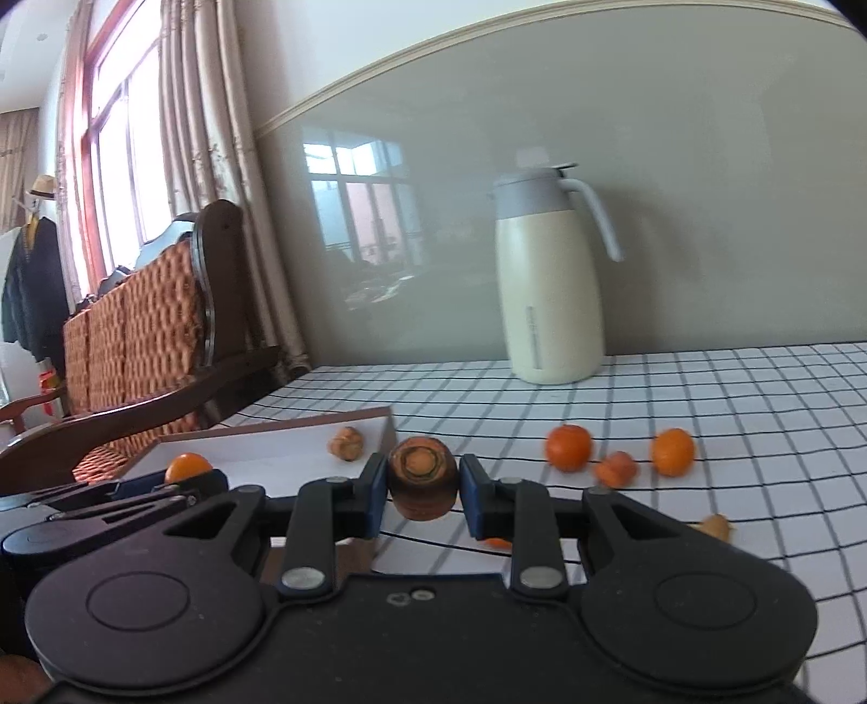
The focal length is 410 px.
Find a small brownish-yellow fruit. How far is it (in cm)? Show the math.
Pixel: (347, 445)
Endpoints: (340, 458), (355, 428)
Apparent size = √((355 - 340)² + (458 - 428)²) = 34 px
Real size ≈ 3.5 cm
Depth = focal length × real size / apparent size = 410 × 3.5 / 34 = 42.2 cm
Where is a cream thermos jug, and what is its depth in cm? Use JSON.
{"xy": [549, 289], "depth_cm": 46.1}
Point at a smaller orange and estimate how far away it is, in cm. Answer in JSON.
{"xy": [672, 448], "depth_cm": 26.3}
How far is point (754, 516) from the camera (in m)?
0.196
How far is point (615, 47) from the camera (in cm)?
40.8
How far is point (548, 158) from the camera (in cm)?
52.5
